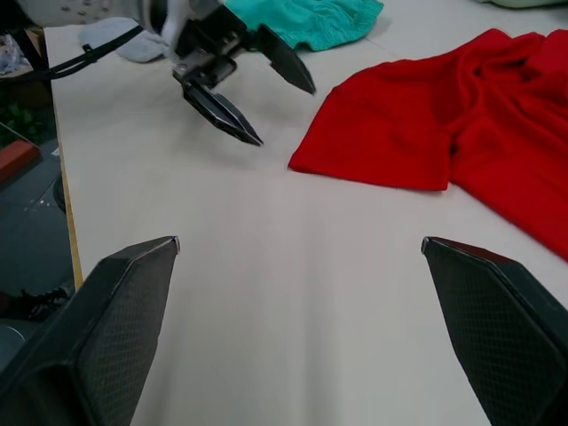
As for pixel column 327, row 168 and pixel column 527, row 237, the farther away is pixel column 327, row 168.
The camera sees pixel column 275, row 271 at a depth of 23 cm.
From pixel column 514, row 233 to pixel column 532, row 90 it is 19 cm.
